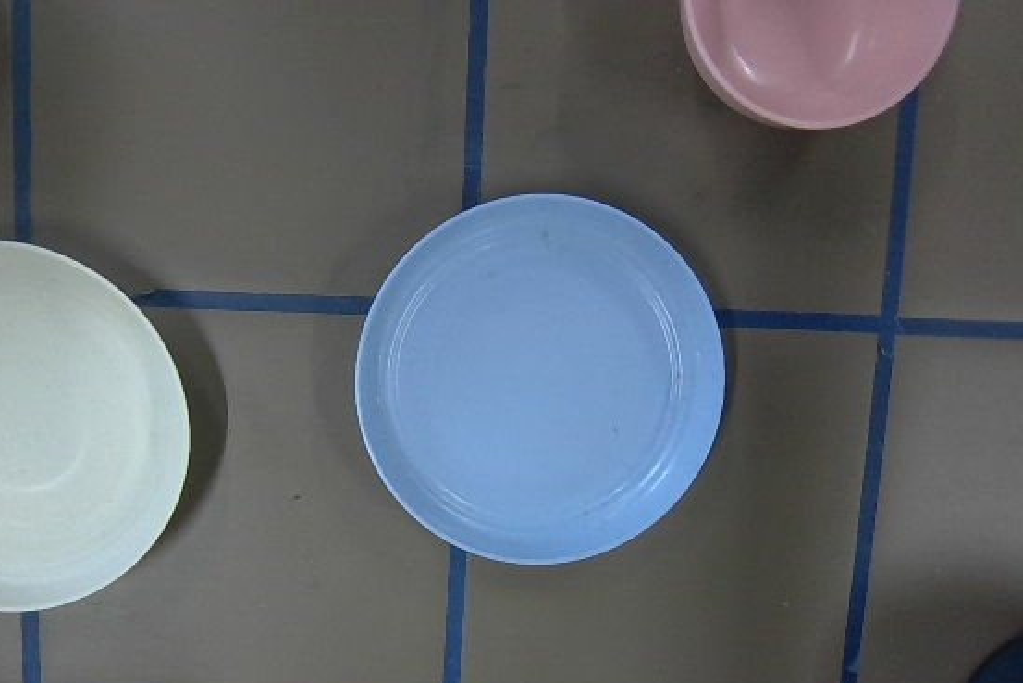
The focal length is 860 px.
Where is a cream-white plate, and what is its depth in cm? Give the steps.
Location: (13, 415)
Opposite edges: (13, 243), (13, 609)
Size in pixels = 609 - 243 = 366 px
Physical size: about 20.2 cm
Distance from the camera = focal length * physical size / size in pixels = 860 * 20.2 / 366 = 47.5 cm
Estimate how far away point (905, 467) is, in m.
0.50
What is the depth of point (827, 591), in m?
0.51
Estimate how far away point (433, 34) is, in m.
0.47
